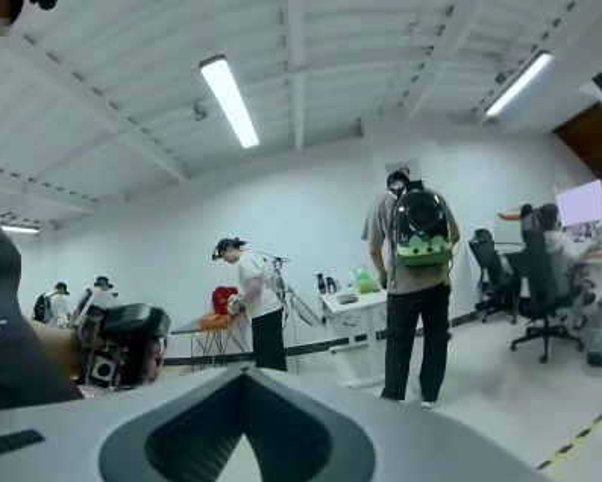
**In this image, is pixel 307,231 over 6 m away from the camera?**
nope

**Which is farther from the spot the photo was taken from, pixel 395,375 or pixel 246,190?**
pixel 246,190

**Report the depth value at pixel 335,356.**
2.64 m

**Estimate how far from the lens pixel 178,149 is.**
2.69 m

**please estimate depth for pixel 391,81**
2.49 m

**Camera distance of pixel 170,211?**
3.12 m

